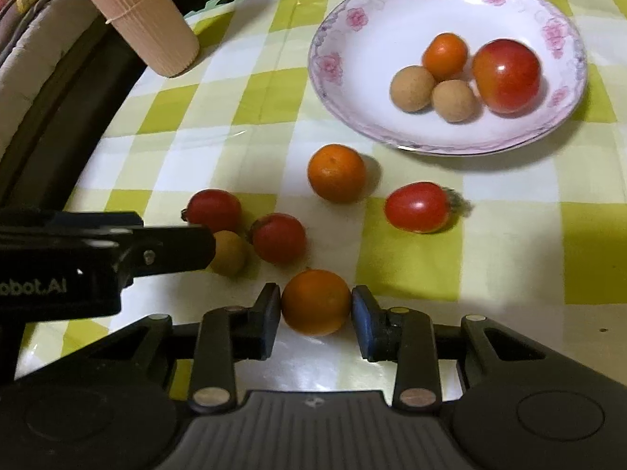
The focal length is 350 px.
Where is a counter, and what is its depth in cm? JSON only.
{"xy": [546, 251], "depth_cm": 15.2}
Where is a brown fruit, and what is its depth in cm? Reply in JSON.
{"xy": [229, 253], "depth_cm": 19.2}
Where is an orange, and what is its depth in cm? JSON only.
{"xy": [316, 302], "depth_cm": 12.9}
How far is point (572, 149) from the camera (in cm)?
16.5
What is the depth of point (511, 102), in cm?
16.2
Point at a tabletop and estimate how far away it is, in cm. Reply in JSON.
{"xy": [594, 261], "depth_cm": 13.9}
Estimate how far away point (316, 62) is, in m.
0.216
